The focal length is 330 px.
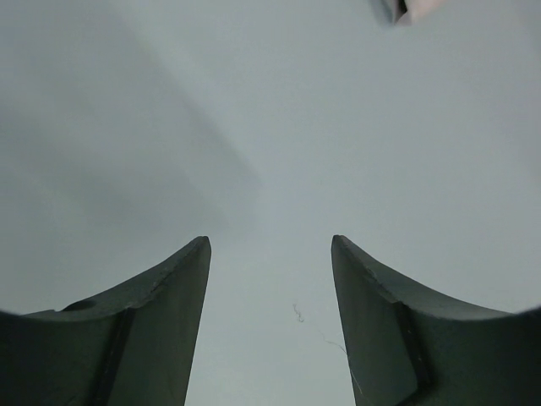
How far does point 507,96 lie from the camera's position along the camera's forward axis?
0.903 feet

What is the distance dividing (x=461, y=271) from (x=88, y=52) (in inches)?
13.09

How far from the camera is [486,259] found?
30.5 cm

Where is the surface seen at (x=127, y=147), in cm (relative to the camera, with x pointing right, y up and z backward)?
(-8.8, 3.2, -20.0)

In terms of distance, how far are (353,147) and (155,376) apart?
19.8 cm

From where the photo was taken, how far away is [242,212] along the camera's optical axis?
226mm

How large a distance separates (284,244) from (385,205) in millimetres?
85

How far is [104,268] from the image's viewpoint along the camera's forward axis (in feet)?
0.676

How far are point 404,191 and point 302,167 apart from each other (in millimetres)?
88

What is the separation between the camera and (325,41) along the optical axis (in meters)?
0.220

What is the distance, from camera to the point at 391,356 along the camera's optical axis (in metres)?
0.078

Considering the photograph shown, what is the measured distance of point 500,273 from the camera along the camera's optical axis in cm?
31.6

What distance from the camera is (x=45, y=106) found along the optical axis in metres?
0.184

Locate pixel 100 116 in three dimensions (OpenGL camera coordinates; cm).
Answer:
(-10.1, 4.9, -19.3)

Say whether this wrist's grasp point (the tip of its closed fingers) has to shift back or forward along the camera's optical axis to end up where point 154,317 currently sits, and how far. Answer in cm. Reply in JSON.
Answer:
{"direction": "back", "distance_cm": 6.7}

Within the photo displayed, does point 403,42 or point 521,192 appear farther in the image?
point 521,192

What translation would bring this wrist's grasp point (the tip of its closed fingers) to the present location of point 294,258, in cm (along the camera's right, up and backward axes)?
(1.8, -2.5, -9.5)

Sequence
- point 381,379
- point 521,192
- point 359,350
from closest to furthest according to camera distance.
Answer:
1. point 381,379
2. point 359,350
3. point 521,192

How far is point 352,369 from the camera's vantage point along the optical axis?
0.116m

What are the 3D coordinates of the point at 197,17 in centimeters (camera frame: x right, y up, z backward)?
(-4.5, 10.9, -19.6)

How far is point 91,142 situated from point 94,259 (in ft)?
0.233

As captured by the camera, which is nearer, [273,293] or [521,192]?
[273,293]

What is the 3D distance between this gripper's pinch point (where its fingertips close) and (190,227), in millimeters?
86

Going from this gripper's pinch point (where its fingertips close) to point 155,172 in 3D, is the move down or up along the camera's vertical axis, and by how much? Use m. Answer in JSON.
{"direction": "up", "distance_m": 0.035}

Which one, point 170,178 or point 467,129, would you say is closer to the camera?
point 170,178

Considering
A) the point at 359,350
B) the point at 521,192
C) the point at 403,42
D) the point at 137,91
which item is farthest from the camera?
the point at 521,192

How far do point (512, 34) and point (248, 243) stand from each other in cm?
26.7
